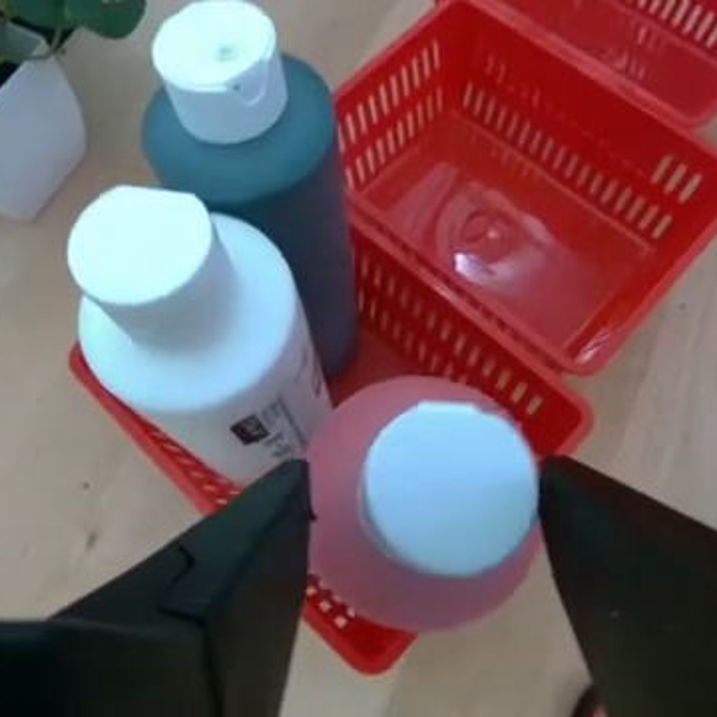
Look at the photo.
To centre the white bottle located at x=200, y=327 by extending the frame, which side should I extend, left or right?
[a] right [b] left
[b]
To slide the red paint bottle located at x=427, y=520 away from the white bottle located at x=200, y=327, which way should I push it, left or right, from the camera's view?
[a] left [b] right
[b]
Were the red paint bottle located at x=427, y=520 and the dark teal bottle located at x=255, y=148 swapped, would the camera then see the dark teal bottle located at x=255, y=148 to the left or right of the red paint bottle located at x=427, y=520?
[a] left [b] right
[b]
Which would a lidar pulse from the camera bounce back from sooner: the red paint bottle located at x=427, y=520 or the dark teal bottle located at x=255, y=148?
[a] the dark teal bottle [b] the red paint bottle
[b]
